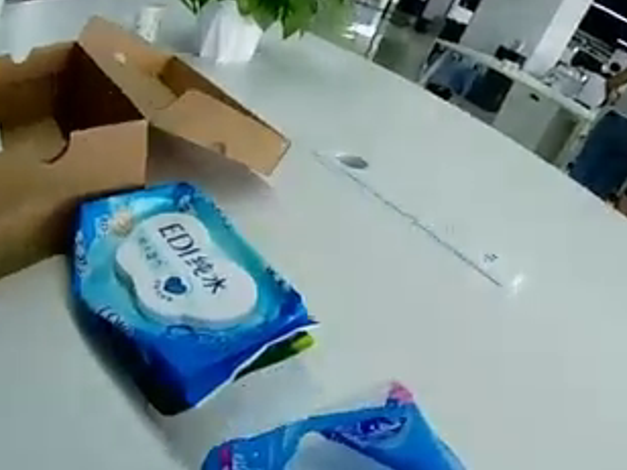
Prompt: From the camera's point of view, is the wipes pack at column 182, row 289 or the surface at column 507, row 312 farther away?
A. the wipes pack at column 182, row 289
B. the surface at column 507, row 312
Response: B

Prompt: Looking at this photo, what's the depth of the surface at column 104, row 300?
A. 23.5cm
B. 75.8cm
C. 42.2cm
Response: A

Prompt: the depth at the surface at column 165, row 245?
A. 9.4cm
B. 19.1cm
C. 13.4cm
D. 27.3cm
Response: D

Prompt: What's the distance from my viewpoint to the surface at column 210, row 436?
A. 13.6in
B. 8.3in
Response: B

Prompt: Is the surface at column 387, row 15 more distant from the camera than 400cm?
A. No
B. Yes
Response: B

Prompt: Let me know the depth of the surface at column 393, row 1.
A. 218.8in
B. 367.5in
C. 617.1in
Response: A

